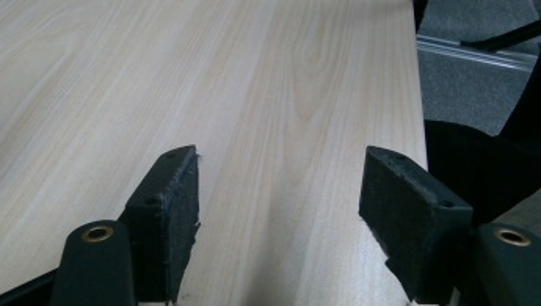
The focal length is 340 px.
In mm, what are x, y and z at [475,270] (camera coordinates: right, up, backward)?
(40, -23, -68)

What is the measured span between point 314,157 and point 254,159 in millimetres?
32

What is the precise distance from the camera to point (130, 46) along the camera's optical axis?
220mm

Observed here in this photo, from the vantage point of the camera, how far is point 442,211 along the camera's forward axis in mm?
72

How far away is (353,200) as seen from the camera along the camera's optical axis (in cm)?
17.0

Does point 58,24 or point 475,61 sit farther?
point 475,61

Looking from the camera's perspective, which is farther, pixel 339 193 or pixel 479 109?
pixel 479 109

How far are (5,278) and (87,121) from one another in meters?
0.085

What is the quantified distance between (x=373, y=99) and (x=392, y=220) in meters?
0.138

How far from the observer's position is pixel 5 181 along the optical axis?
0.156 metres

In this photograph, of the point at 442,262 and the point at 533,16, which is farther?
the point at 533,16

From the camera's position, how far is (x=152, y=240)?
70 mm

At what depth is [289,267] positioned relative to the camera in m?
0.148

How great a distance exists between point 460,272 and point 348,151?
0.381 feet

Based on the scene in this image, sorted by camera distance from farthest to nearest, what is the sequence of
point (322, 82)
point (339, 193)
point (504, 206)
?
point (504, 206), point (322, 82), point (339, 193)

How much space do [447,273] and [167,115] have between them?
0.515 ft

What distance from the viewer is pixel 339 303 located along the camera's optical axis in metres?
0.141

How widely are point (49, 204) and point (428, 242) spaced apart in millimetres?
158

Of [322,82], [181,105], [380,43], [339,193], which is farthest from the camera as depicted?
[380,43]

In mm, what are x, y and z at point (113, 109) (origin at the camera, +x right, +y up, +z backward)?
(-90, 25, -189)

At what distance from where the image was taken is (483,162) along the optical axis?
0.309 meters

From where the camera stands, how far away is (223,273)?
0.469 ft

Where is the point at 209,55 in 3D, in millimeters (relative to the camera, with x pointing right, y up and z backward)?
(-41, 64, -222)
